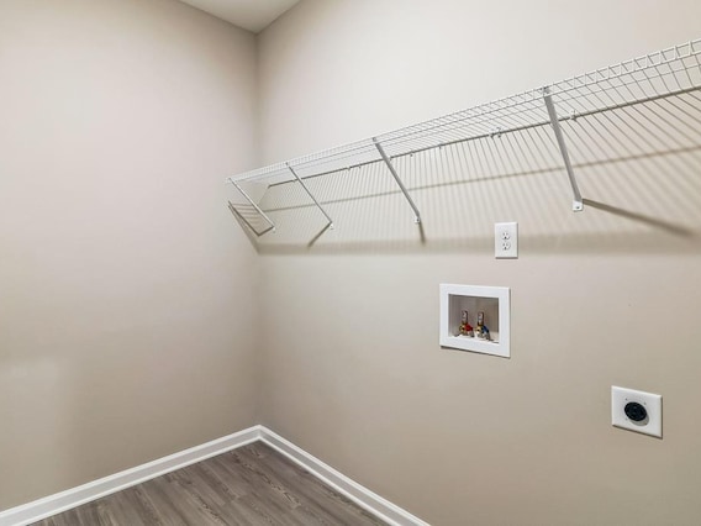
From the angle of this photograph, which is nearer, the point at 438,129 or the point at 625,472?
the point at 625,472

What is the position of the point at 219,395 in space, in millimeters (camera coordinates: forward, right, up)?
(2438, -817, -825)

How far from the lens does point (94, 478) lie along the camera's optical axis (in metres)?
2.00

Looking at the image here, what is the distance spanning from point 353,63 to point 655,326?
167cm

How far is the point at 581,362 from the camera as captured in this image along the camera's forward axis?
124cm

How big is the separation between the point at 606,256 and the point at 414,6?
4.20ft

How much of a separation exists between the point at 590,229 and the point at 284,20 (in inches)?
83.5

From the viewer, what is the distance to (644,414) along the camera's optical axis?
1.13 metres

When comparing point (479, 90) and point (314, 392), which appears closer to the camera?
point (479, 90)

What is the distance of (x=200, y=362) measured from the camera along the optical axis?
2.35m

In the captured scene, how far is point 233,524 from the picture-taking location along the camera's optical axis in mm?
1817

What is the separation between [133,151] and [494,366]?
6.77ft

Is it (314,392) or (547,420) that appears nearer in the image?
(547,420)

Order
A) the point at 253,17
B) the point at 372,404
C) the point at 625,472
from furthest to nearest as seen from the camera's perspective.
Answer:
the point at 253,17 → the point at 372,404 → the point at 625,472

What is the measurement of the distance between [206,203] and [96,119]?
2.22 feet

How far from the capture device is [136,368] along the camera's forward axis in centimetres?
212

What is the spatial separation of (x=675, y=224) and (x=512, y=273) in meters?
0.47

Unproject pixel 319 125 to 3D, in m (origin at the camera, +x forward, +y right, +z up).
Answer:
(2.15, -0.17, 0.76)

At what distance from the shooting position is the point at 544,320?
4.32ft

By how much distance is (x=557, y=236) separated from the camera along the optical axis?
1.28 m

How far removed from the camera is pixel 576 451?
126 centimetres

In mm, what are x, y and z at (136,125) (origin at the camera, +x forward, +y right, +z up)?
(2113, -1154, 742)

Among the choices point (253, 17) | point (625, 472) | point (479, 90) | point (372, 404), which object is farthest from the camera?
point (253, 17)
